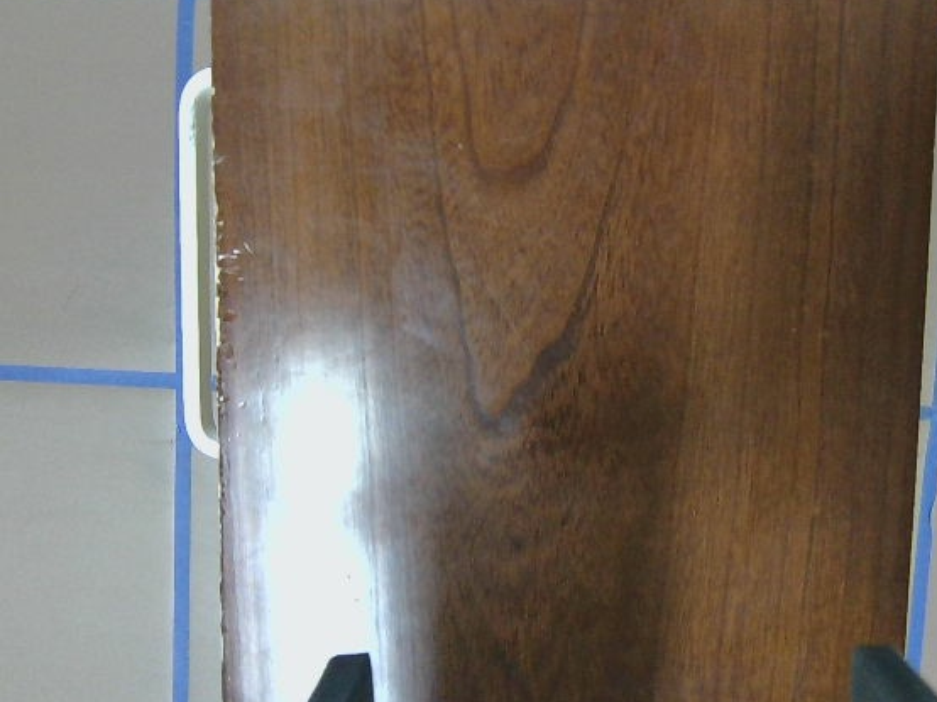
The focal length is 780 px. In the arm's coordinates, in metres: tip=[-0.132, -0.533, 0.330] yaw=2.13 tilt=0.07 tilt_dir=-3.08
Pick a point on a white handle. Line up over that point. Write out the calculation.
White handle: at (193, 115)
Spot straight below the gripper: (570, 518)
Offset right in the picture ≈ -0.170 m
Offset up in the picture ≈ 0.177 m
Picture right, in the arm's axes = (cos(yaw), sin(yaw)) = (cos(2.13), sin(2.13)) = (-0.531, 0.848)
Picture up, in the arm's axes = (-sin(yaw), cos(yaw)) = (-0.848, -0.531)
Move = offset right × picture right + offset up × picture up = -0.170 × (-0.531, 0.848) + 0.177 × (-0.848, -0.531) = (-0.060, -0.238) m
New position = tip + move = (-0.132, -0.533) + (-0.060, -0.238) = (-0.192, -0.771) m
Distance to move = √((-0.060)² + (-0.238)²) = 0.245 m
Lined up to begin with (within 0.02 m)? 0.245 ≥ 0.02, so no
